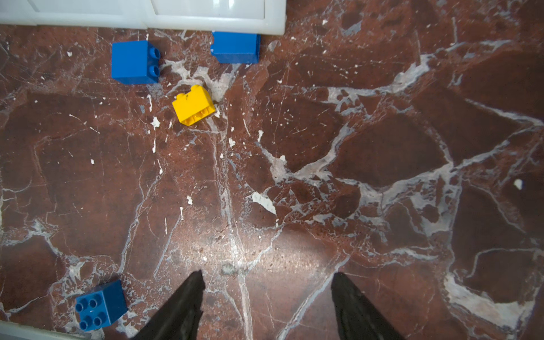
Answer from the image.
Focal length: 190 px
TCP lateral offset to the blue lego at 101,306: 15.5 centimetres left
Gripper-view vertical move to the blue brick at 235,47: Up
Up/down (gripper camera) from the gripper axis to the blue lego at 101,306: Down
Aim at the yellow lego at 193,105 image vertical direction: Up
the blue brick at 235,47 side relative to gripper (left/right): Left
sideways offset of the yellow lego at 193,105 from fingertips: 6.2 centimetres left
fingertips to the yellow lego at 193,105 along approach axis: 11.8 centimetres
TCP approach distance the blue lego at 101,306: 4.8 centimetres
